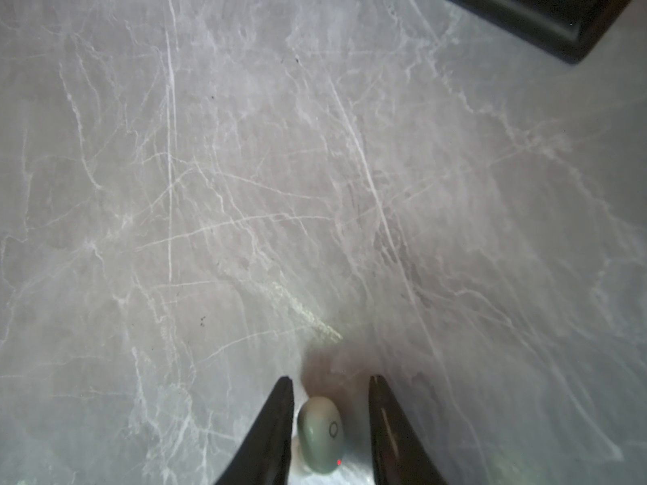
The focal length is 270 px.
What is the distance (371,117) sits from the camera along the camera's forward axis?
105mm

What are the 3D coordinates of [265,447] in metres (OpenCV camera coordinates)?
(-0.014, 0.045, 0.066)

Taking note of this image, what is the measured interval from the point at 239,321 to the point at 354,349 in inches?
1.94

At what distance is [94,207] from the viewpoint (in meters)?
0.147

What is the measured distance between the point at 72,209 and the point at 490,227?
0.203 meters

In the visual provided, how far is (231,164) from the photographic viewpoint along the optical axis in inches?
4.82

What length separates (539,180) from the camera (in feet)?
0.285

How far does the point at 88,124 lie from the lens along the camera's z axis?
15.2 centimetres

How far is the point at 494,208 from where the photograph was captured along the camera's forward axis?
0.090 m

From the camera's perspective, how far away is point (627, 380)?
0.078 meters

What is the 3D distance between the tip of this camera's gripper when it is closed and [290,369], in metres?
0.020

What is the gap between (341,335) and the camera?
10.4 centimetres

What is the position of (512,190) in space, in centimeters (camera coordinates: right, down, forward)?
(6.3, -1.7, 8.9)

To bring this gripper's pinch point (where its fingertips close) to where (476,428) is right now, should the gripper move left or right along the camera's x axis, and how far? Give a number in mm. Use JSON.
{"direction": "right", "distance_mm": 49}

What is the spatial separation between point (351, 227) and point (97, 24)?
0.185m

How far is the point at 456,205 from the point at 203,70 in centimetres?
12.9

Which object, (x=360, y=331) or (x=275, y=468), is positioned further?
(x=360, y=331)

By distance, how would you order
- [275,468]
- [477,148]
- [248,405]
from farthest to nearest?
[248,405] → [477,148] → [275,468]

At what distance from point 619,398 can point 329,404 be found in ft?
0.285

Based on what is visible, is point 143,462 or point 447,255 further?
point 143,462

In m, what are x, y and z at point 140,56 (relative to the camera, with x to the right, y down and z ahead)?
(-0.096, -0.092, 0.143)

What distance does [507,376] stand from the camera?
0.285 ft

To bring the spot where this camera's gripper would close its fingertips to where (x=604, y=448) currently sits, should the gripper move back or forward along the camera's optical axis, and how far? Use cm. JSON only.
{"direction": "back", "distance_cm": 1.7}

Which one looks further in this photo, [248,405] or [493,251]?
[248,405]

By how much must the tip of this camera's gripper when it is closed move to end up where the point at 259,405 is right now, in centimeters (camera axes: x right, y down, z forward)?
(-2.7, 1.4, 1.7)

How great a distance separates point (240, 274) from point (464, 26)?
0.125m

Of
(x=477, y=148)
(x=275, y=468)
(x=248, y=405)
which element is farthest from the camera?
(x=248, y=405)
